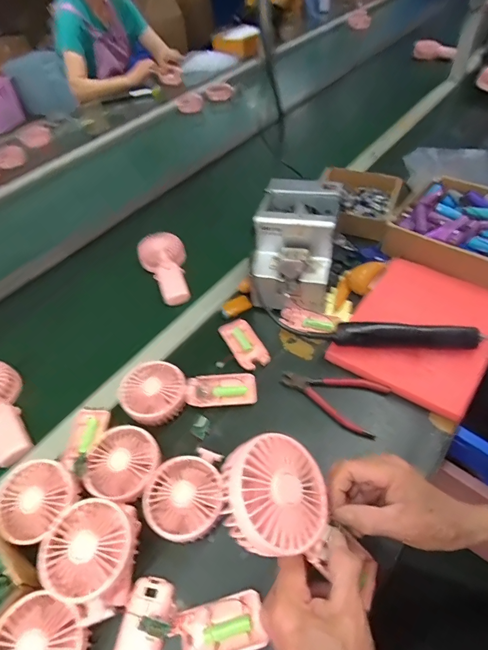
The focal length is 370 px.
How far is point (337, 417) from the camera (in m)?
0.523
